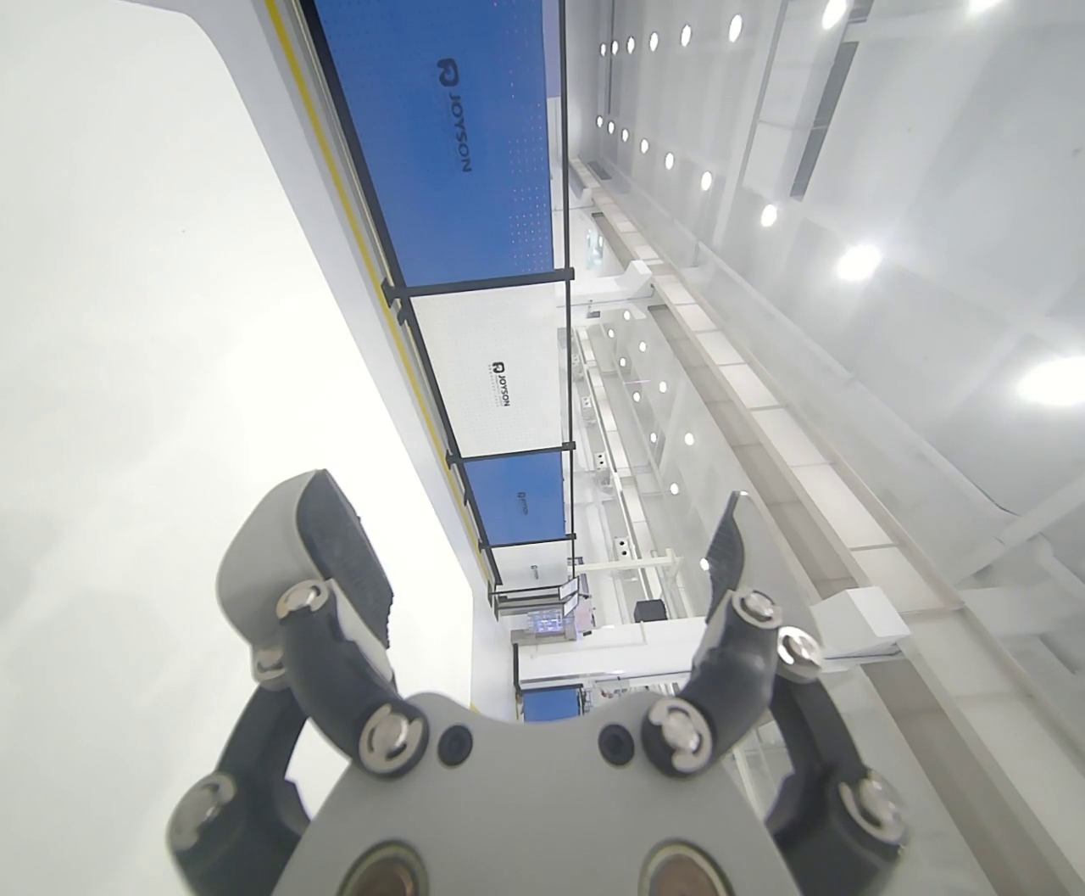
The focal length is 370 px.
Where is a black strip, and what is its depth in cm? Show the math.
Position in the image: (404, 290)
Endpoints: (394, 294), (573, 273)
Size in pixels = √((573 - 394)² + (294 - 273)²) = 180 px
True size ≈ 81.0 cm
Distance = focal length × true size / size in pixels = 370 × 81.0 / 180 = 166.5 cm
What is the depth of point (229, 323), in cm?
23.0
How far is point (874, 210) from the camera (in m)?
2.80
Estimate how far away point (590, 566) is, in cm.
437.5
